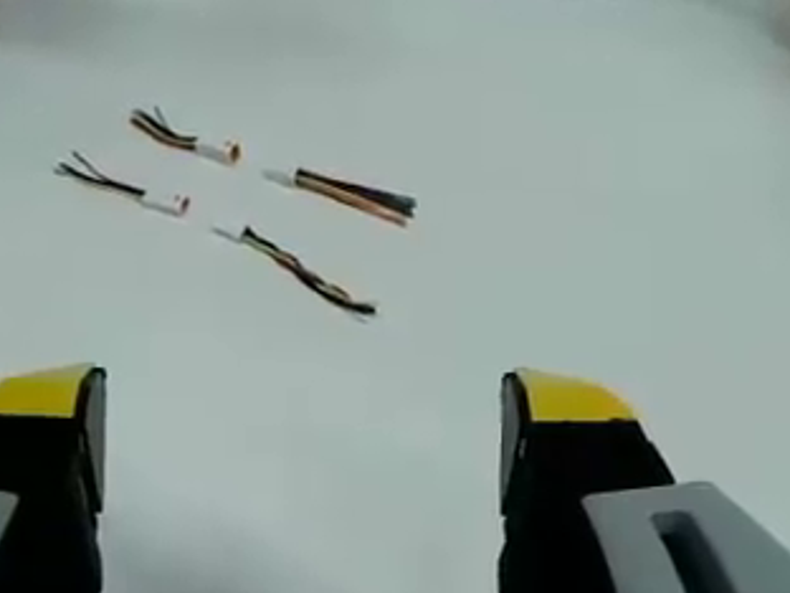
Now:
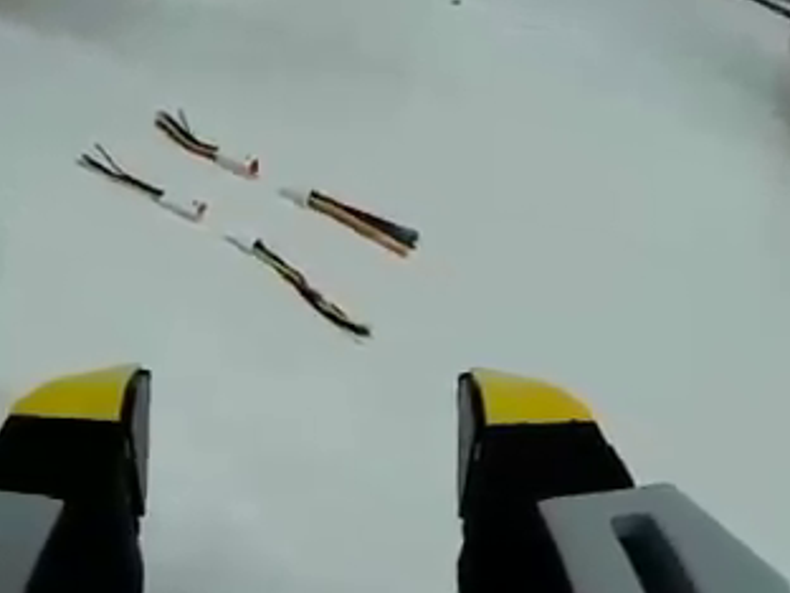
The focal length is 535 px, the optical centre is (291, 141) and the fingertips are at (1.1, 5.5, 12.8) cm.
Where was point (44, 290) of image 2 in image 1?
[30, 306]
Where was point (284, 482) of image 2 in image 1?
[297, 478]
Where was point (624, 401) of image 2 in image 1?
[631, 357]
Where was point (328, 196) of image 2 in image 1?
[315, 173]
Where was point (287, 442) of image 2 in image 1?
[296, 435]
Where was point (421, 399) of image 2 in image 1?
[431, 372]
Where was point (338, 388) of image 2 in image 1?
[342, 371]
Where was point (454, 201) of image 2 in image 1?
[446, 162]
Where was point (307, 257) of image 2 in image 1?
[300, 239]
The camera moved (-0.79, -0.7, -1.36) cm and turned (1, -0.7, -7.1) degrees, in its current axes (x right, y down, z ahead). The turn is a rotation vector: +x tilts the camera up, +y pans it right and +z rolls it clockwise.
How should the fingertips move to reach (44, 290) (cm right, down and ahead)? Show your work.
Match in image 1: (30, 306)
Lens distortion: too large to triangulate
Estimated depth ~ 25.1 cm
Right of the camera ~ -13.0 cm
Down from the camera ~ 7.8 cm
From the fingertips = (right, down, depth) - fingertips = (-13.0, 7.8, 25.1) - (1.1, 5.5, 12.8) = (-14.1, 2.3, 12.3) cm
Would closing now pinch that exact spot? no
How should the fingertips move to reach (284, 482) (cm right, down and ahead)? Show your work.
Match in image 1: (297, 478)
Lens distortion: too large to triangulate
Estimated depth ~ 18.1 cm
Right of the camera ~ -0.3 cm
Down from the camera ~ 13.5 cm
From the fingertips = (right, down, depth) - fingertips = (-0.3, 13.5, 18.1) - (1.1, 5.5, 12.8) = (-1.4, 8.0, 5.3) cm
Would closing now pinch that exact spot? no
